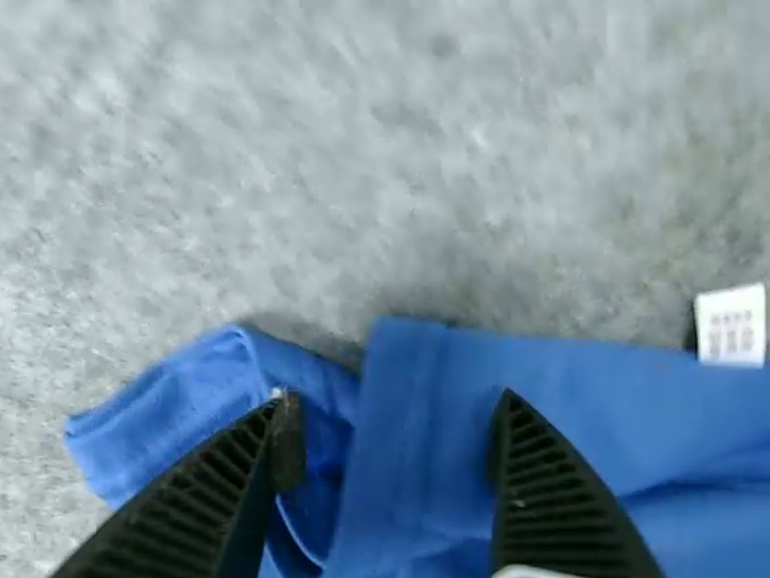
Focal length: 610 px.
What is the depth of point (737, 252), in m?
0.13
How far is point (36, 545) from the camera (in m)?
0.19
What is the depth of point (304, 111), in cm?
11.9
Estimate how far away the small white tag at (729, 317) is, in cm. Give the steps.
Actual size ≈ 1.7 cm
Edge pixels: (729, 290), (731, 365)
Size in pixels = √((731 - 729)² + (365 - 290)²) = 75 px
Distance from the camera = focal length · actual size / size in pixels = 610 · 1.7 / 75 = 13.8 cm
